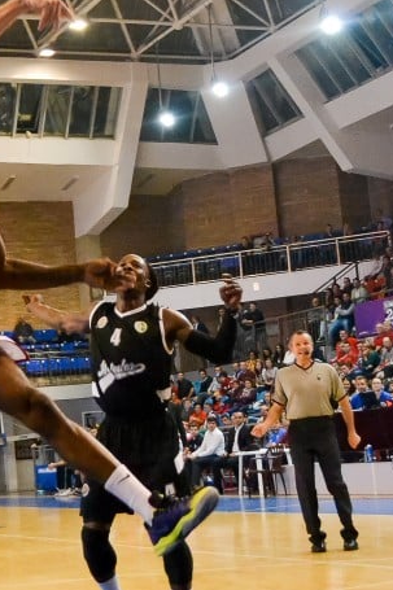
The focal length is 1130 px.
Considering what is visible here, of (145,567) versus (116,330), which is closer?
(116,330)

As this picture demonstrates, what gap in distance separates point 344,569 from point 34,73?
2263cm

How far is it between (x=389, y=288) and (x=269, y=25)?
7.41 meters

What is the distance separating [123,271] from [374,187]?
92.8 ft

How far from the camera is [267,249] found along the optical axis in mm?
31036

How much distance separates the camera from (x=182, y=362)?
33227mm

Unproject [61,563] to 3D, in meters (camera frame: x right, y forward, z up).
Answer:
(-1.25, 10.61, -2.46)

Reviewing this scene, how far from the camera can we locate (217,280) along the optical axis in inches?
1238

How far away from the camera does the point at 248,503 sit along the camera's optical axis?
1716cm

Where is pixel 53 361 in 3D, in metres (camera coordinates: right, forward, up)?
(-3.75, 29.69, -1.73)

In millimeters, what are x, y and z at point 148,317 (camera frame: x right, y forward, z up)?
(-245, 5757, -110)

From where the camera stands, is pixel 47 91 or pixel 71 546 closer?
pixel 71 546

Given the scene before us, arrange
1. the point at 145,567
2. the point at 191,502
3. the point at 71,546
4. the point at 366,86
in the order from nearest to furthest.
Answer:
1. the point at 191,502
2. the point at 145,567
3. the point at 71,546
4. the point at 366,86

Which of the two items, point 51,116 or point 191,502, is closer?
point 191,502

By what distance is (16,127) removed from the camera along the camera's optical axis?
30.1 meters

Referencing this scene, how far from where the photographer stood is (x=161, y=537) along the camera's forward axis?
4.34 meters

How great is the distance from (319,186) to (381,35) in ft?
20.5

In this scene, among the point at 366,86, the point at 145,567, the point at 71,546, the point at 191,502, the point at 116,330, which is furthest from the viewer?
the point at 366,86

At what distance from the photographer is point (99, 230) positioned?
1311 inches

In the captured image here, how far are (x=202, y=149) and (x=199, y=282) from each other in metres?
4.21

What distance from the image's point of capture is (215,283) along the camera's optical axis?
31.5 m

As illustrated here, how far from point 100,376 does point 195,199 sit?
95.4 feet

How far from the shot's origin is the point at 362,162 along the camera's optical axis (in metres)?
29.5
